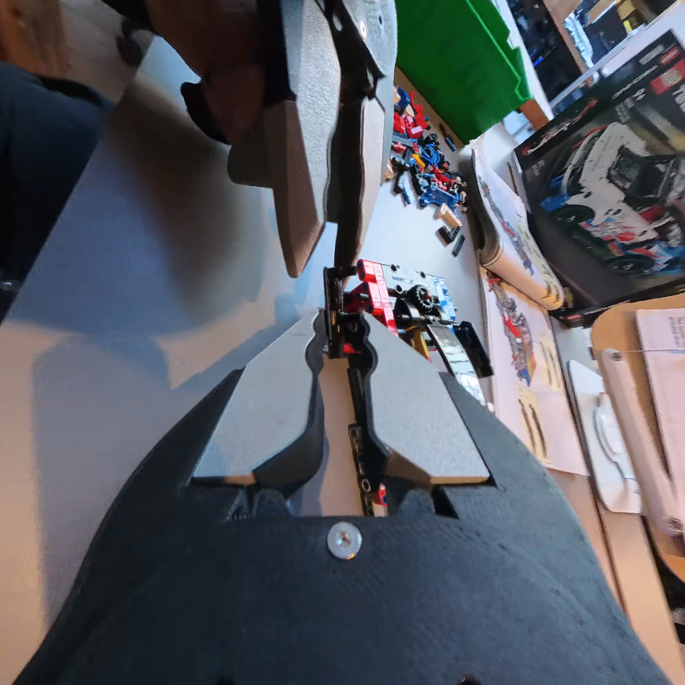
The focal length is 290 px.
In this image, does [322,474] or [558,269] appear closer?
[322,474]

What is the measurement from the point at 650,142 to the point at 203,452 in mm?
768

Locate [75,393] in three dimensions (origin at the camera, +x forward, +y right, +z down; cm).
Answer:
(12.4, -11.5, 2.2)

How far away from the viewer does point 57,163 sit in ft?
0.770

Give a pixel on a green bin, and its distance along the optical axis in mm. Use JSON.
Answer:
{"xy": [456, 63], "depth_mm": 410}

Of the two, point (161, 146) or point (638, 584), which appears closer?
point (161, 146)

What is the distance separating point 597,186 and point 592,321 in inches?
9.72

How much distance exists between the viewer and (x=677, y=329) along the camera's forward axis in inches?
14.49

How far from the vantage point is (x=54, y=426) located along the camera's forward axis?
0.117 m

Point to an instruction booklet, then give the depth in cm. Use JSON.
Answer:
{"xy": [519, 352], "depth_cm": 37.7}

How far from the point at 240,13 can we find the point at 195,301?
0.437 feet

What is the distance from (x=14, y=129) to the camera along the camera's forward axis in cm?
22.3

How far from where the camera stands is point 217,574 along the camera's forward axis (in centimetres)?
4.5

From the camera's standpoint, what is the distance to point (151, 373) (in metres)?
0.142

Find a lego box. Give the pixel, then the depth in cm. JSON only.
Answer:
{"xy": [611, 178], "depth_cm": 50.9}

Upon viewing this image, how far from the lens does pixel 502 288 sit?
40.8cm

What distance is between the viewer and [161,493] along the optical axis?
60 mm

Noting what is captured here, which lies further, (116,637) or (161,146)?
(161,146)

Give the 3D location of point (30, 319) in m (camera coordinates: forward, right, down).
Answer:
(0.123, -0.133, -0.010)

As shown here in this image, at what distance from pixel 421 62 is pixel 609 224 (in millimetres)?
409
